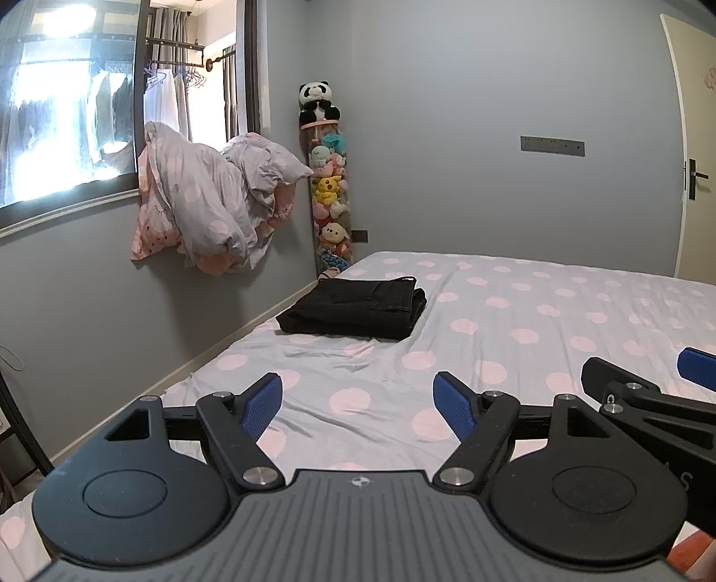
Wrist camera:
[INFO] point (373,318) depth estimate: 28.6 in
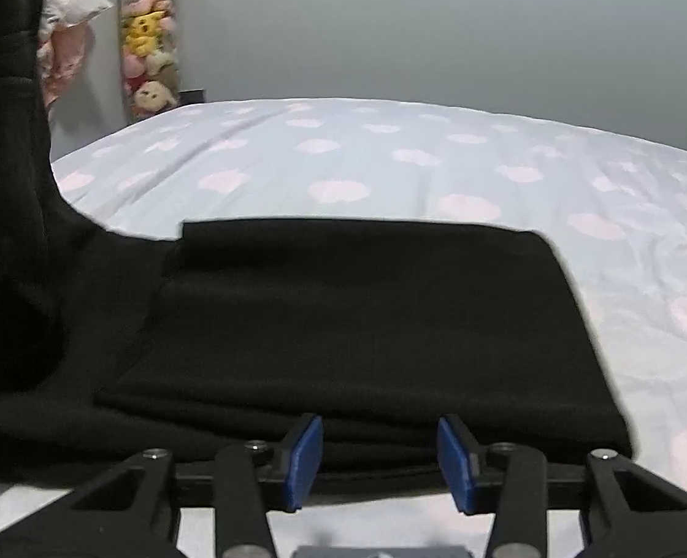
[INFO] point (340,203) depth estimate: 18.8 in
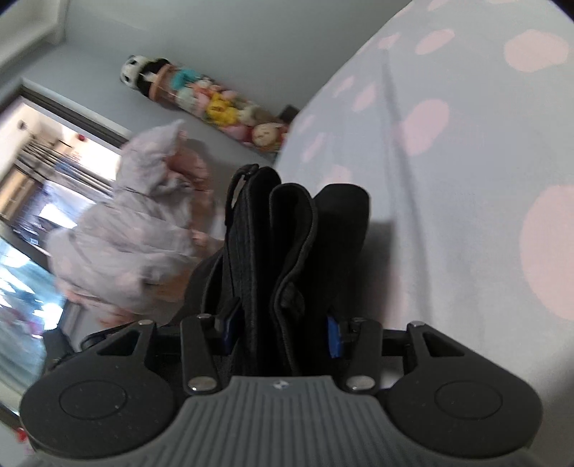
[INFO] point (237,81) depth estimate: 54.4 in
